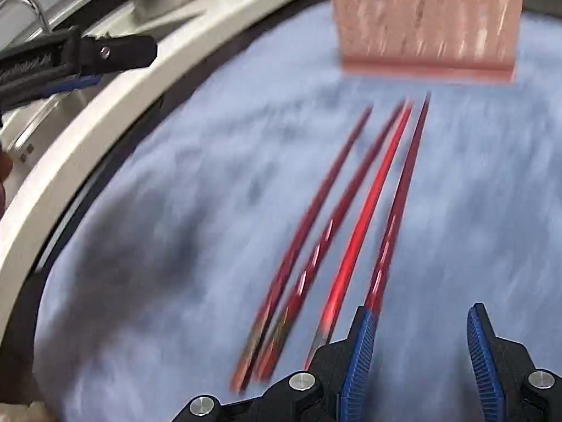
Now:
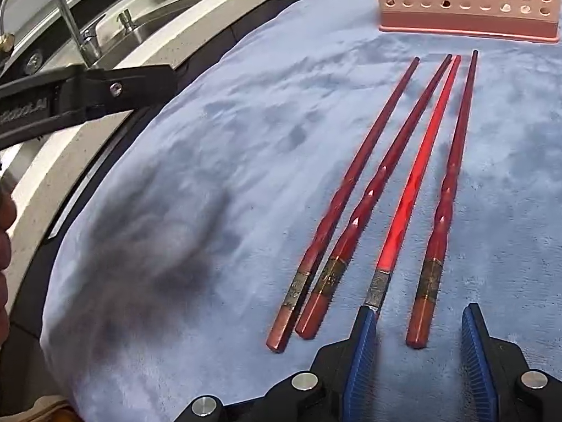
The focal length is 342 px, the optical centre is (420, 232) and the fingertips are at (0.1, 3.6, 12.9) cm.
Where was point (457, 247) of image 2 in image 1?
[390, 308]
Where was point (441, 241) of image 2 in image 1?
[376, 302]
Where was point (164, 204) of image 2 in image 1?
[139, 252]
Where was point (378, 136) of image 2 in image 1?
[329, 190]
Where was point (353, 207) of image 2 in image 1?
[302, 263]
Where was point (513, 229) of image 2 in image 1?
[443, 289]
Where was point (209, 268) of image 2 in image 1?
[180, 317]
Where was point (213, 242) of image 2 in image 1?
[182, 293]
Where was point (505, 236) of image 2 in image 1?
[435, 296]
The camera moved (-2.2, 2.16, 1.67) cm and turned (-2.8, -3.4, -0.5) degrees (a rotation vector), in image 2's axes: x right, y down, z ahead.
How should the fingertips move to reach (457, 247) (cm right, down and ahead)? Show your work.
Same point in image 1: (390, 308)
Lens distortion: small
Without the rotation = (390, 308) rotated by (2.8, 3.4, 0.5) degrees = (410, 290)
Parallax in x = 410 - 457 = -47 px
Pixels from centre = 410 - 420 = -10 px
Depth = (focal length * move right - pixels from centre * move ahead) / parallax = (342 * (-2.2) - (-10) * 1.67) / (-47) = (-752.4 - (-16.7)) / (-47) = -735.7 / (-47) = 15.7 cm
Right of the camera = (x - centre x) * depth / focal length = (457 - 420) * 15.7 / 342 = 1.7 cm
Down from the camera = (y - centre y) * depth / focal length = (247 - 232) * 15.7 / 342 = 0.7 cm
Offset = (right, down, depth) - fingertips = (1.7, 0.7, 15.7) - (0.1, 3.6, 12.9) = (1.6, -2.9, 2.8) cm
Would the fingertips close on that exact spot? no
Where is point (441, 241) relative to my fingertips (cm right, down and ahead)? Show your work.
Same point in image 1: (376, 302)
Lens distortion: small
Without the rotation = (376, 302) rotated by (2.8, 3.4, 0.5) degrees = (396, 284)
Parallax in x = 396 - 441 = -45 px
Pixels from centre = 396 - 420 = -24 px
Depth = (focal length * move right - pixels from centre * move ahead) / parallax = (342 * (-2.2) - (-24) * 1.67) / (-45) = (-752.4 - (-40.08)) / (-45) = -712.32 / (-45) = 15.8 cm
Right of the camera = (x - centre x) * depth / focal length = (441 - 420) * 15.8 / 342 = 1.0 cm
Down from the camera = (y - centre y) * depth / focal length = (241 - 232) * 15.8 / 342 = 0.4 cm
Offset = (right, down, depth) - fingertips = (1.0, 0.4, 15.8) - (0.1, 3.6, 12.9) = (0.9, -3.2, 2.9) cm
Would the fingertips close on that exact spot? no
